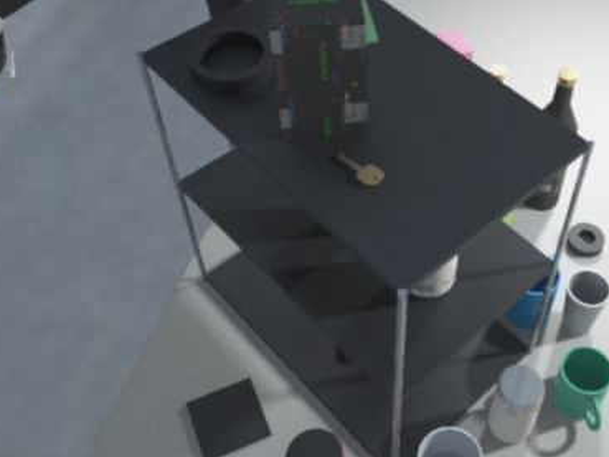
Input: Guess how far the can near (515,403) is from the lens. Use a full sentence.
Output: Seen from the camera, the can near (515,403) lies at a depth of 1.07 m.
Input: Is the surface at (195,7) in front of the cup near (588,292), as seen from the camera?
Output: no
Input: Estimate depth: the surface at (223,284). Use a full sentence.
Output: The camera sees the surface at (223,284) at a depth of 1.36 m.
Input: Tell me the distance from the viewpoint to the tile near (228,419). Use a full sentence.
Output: In camera coordinates, the tile near (228,419) has a depth of 1.22 m.
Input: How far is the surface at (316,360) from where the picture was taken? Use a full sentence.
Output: The camera is separated from the surface at (316,360) by 1.26 m.
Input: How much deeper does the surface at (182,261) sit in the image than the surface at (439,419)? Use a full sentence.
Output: Behind the surface at (439,419), at a greater camera distance, sits the surface at (182,261), by 1.02 m.
